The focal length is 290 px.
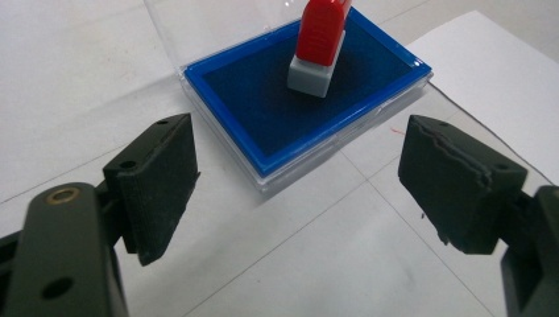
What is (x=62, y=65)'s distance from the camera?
0.179m

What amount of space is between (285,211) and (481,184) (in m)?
0.090

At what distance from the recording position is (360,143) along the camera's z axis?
0.552 ft

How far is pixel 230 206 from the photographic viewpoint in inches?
5.64

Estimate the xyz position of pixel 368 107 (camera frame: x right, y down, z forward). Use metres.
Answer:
(0.050, -0.029, 0.163)

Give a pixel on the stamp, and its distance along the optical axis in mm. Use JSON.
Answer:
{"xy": [319, 46], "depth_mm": 140}

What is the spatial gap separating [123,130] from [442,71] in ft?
0.698

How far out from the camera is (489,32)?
231mm

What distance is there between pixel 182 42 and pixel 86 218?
168 mm

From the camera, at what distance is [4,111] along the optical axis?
159mm

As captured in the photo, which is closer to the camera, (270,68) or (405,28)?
(270,68)

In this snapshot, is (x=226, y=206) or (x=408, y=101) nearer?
(x=226, y=206)

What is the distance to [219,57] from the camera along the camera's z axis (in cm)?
17.1

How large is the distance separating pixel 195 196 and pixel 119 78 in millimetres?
96

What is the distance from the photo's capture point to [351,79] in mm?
173

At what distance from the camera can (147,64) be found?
186 millimetres

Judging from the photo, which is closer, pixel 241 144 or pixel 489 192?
pixel 489 192

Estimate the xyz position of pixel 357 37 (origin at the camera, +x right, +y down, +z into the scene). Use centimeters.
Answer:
(5.3, -8.2, 19.4)
